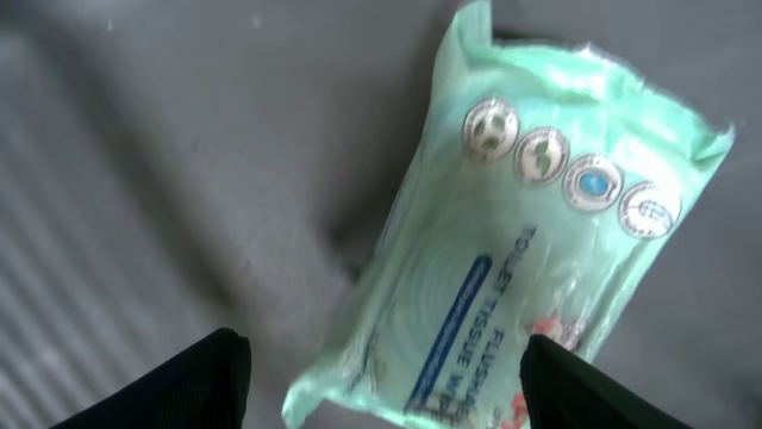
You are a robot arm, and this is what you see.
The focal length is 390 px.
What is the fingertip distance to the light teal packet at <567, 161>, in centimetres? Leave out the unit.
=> 6.5
